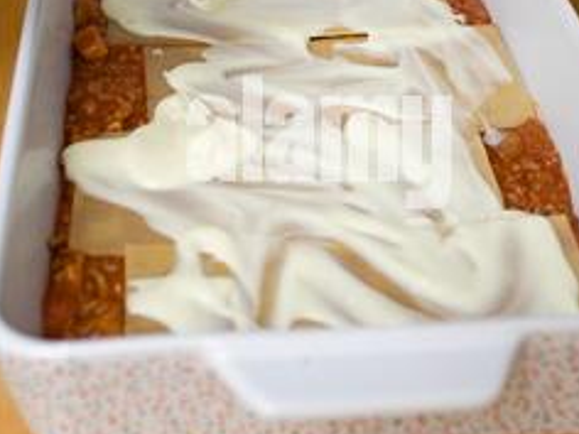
Input: Checking: how far is the baking dish handle at (x=369, y=373) from my camera right now?
Output: 0.616 meters
Input: does pixel (x=99, y=55) exceed 2 meters in distance from the camera
Output: Nope
Input: What's the camera's distance to pixel (x=241, y=202)?
Output: 0.729 meters
